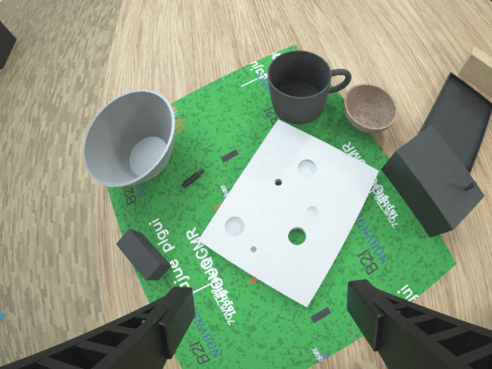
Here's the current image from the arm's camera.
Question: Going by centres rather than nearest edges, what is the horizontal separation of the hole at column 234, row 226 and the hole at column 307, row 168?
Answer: 5 inches

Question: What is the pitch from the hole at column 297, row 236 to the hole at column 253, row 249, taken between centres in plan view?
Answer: 2 inches

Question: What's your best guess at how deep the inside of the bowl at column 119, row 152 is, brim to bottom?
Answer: 3 inches

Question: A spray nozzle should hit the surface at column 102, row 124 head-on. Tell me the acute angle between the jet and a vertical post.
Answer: 69°

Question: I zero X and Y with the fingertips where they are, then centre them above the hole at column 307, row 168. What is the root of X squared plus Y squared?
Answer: 6 inches

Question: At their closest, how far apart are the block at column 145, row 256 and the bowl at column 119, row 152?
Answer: 2 inches

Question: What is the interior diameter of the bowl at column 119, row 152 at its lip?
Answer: 6 inches

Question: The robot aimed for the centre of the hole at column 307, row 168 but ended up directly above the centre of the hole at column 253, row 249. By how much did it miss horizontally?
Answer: 5 inches

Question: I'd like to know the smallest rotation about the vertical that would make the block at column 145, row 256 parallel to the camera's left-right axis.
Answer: 42°

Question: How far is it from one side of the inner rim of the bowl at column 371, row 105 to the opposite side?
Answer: 3 inches

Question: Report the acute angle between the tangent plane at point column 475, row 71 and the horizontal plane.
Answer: 90°

